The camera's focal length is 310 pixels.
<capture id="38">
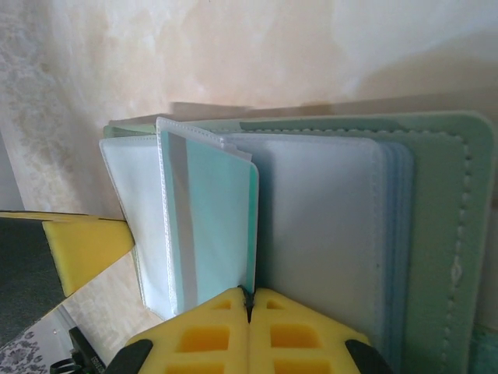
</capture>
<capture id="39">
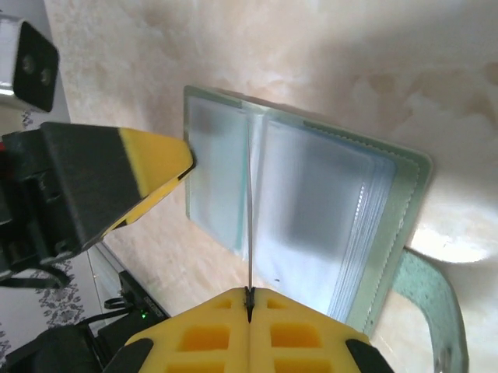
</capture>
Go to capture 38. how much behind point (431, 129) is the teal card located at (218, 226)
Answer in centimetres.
4.1 cm

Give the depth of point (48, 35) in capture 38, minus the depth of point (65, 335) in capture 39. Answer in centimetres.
-14.4 cm

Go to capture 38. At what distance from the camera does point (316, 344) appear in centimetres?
6.6 cm

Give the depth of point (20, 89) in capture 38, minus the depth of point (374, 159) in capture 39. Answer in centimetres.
15.4 cm

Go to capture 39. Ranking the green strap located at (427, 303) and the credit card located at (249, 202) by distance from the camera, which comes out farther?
the credit card

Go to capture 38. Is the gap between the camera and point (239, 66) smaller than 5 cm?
no

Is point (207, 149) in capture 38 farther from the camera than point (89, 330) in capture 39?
no

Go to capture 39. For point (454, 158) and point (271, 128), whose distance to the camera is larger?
point (271, 128)

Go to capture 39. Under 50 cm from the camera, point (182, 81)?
yes

